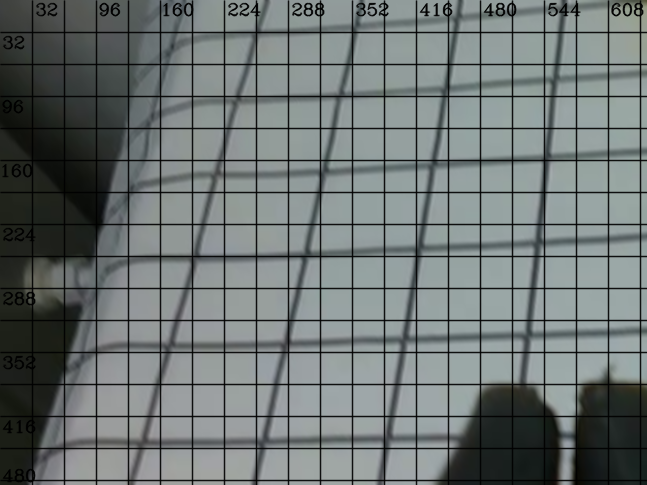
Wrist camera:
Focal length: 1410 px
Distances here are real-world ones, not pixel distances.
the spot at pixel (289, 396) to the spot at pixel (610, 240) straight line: 13.3cm
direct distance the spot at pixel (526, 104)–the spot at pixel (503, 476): 49.2cm
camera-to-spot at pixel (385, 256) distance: 56.3cm
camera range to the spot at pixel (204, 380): 56.1cm
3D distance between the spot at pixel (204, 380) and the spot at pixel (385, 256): 8.3cm
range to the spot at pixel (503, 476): 9.7cm
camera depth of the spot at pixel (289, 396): 54.2cm
